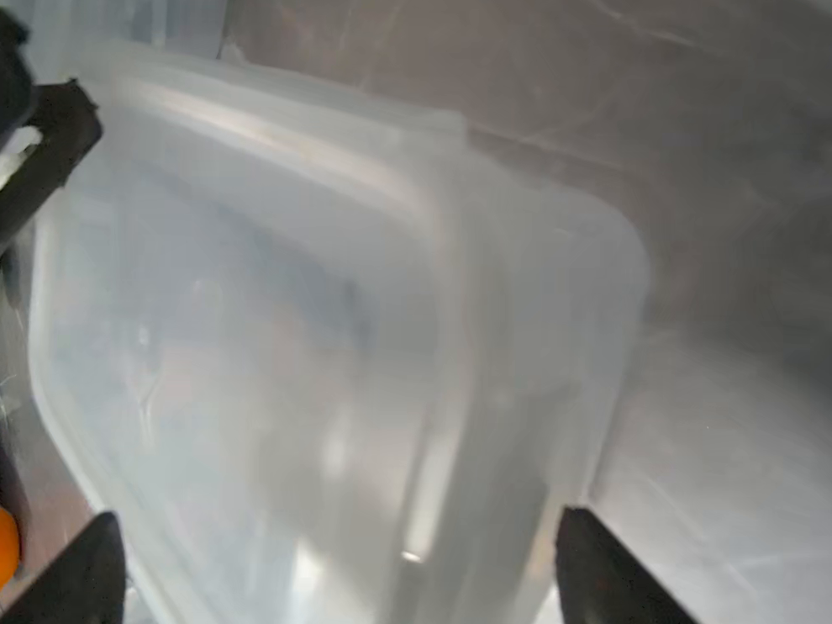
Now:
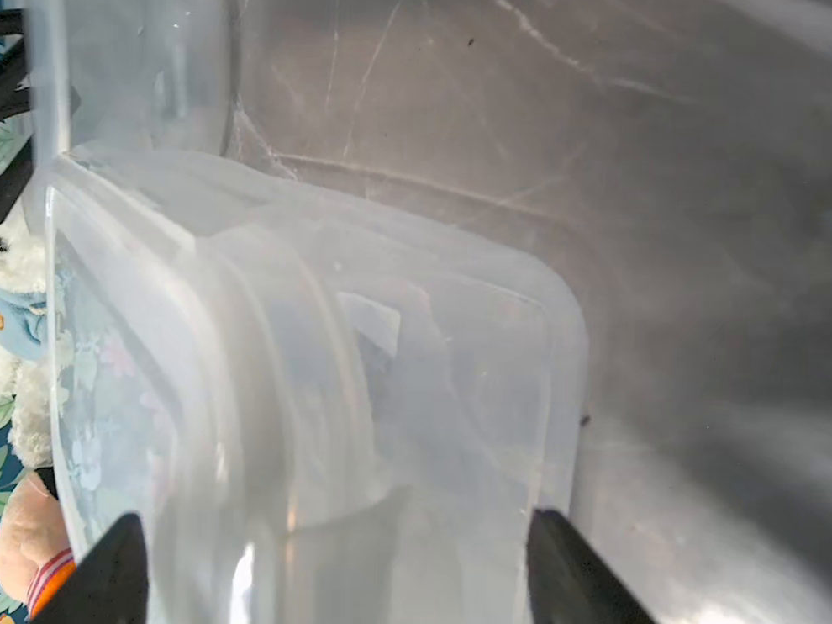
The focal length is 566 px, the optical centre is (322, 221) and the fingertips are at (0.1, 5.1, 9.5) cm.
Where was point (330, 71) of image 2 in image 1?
[349, 9]
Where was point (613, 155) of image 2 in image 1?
[646, 96]
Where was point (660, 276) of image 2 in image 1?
[680, 198]
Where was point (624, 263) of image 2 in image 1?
[650, 189]
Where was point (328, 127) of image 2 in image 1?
[341, 63]
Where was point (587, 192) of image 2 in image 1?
[619, 128]
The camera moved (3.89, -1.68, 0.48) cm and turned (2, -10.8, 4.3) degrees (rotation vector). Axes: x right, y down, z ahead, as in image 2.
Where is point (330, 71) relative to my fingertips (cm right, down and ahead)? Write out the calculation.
Same point in image 1: (349, 9)
Lens distortion: small
With the camera's turn undone = (349, 9) rotated by (-2, 10.8, -4.3) degrees = (441, 21)
Shift in x = 441 − 330 = 111 px
Pixels from centre = 441 − 322 = 119 px
Depth = (focal length × move right − pixels from centre × move ahead) ÷ shift = (566 × 3.89 − 119 × 0.48) ÷ 111 = (2201.74 − 57.12) ÷ 111 = 2144.62 ÷ 111 = 19.3 cm
Right of the camera ≈ 0.3 cm
Down from the camera ≈ -4.8 cm
Offset = (right, down, depth) − fingertips = (0.3, -4.8, 19.3) − (0.1, 5.1, 9.5) = (0.2, -9.9, 9.8) cm
If I closed now, would that point be between the fingertips? no
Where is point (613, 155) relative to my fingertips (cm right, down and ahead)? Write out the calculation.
Same point in image 1: (646, 96)
Lens distortion: small
With the camera's turn undone = (646, 96) rotated by (-2, 10.8, -4.3) degrees = (791, 69)
Shift in x = 791 − 613 = 178 px
Pixels from centre = 791 − 322 = 469 px
Depth = (focal length × move right − pixels from centre × move ahead) ÷ shift = (566 × 3.89 − 469 × 0.48) ÷ 178 = (2201.74 − 225.12) ÷ 178 = 1976.62 ÷ 178 = 11.1 cm
Right of the camera = (x − centre x) × depth ÷ focal length = (613 − 322) × 11.1 ÷ 566 = 5.7 cm
Down from the camera = (y − centre y) × depth ÷ focal length = (155 − 221) × 11.1 ÷ 566 = -1.3 cm
Offset = (right, down, depth) − fingertips = (5.7, -1.3, 11.1) − (0.1, 5.1, 9.5) = (5.6, -6.4, 1.6) cm
If I closed now, would that point be between the fingertips? no
